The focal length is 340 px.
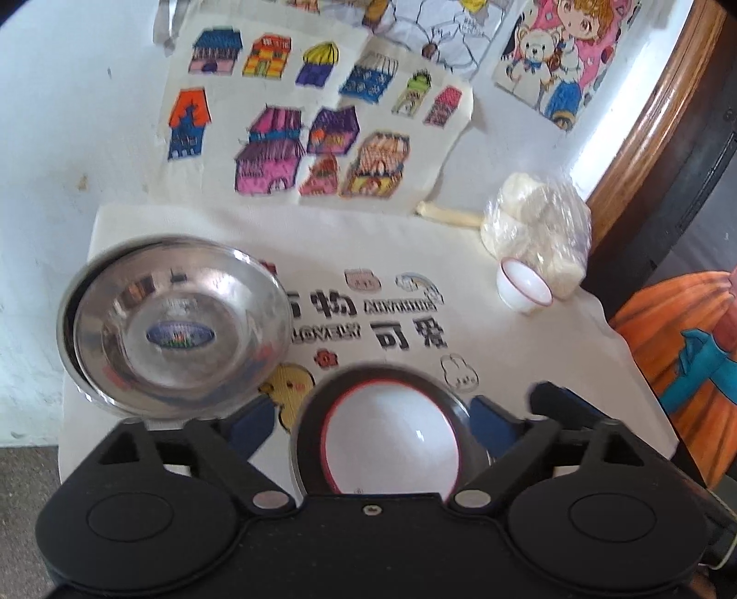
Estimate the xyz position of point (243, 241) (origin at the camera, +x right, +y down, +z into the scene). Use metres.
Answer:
(-0.130, -0.078, 0.328)

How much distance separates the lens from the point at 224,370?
21.1 cm

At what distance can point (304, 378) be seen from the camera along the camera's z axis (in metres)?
0.250

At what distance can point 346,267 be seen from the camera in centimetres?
36.3

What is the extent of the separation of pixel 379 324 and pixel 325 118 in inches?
9.31

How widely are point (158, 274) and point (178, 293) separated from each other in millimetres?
24

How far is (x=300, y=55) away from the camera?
0.876 ft

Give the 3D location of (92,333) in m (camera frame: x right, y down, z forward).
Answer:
(-0.185, 0.010, 0.172)

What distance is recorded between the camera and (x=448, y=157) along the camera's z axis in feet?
1.496

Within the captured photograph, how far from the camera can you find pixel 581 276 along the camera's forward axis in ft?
1.525

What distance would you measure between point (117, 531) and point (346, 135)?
1.359 ft

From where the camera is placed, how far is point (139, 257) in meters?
0.226

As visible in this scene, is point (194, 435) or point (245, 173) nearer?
point (194, 435)

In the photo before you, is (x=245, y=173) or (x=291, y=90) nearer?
(x=291, y=90)

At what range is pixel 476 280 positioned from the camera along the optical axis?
45.0 centimetres

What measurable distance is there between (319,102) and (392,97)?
0.090 m

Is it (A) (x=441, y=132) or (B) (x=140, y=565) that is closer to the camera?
(B) (x=140, y=565)
